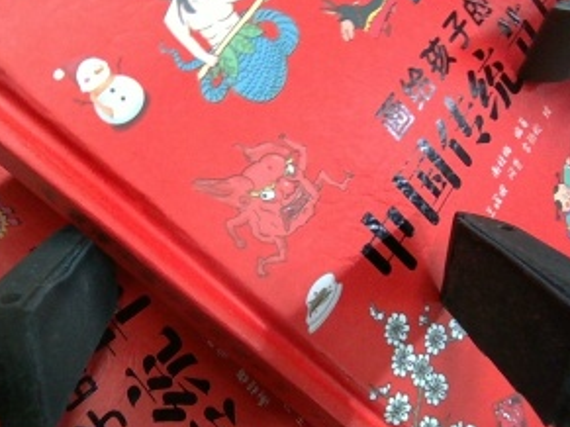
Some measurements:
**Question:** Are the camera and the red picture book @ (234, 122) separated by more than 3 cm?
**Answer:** Yes.

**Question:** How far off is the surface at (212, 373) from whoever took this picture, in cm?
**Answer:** Approximately 9.2 cm.

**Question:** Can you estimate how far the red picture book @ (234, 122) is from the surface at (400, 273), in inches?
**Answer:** Roughly 1.9 in.

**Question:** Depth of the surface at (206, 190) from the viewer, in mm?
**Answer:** Depth: 78 mm.

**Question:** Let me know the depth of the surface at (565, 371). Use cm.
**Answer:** About 6.8 cm.

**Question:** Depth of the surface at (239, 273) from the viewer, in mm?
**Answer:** About 78 mm from the camera.

